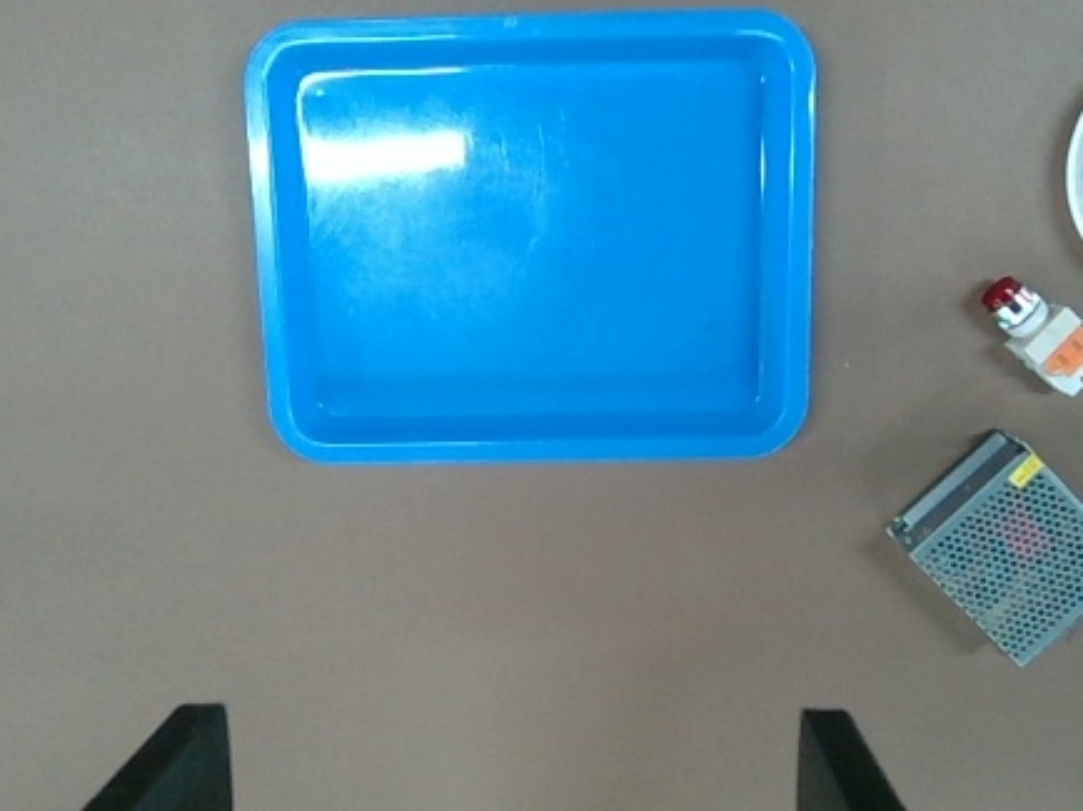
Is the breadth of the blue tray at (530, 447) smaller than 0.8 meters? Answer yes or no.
yes
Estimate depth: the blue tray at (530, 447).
~0.606 meters
